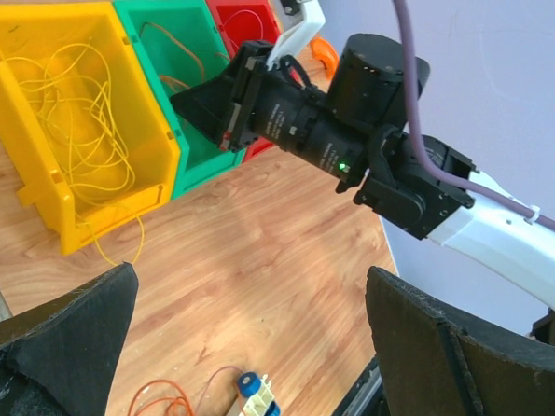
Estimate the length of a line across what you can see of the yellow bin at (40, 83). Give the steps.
Physical span: about 12.9 cm
Edge pixels: (0, 138), (141, 70)
Span in pixels = sqrt((141 - 0)^2 + (138 - 70)^2) = 157 px
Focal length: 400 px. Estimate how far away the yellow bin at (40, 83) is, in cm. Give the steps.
Distance = focal length * physical span / span in pixels = 400 * 12.9 / 157 = 32.9 cm
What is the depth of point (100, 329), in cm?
11.4
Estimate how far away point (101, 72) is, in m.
0.369
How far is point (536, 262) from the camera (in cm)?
33.5
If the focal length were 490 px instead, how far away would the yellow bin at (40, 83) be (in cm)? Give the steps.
Distance = focal length * physical span / span in pixels = 490 * 12.9 / 157 = 40.3 cm
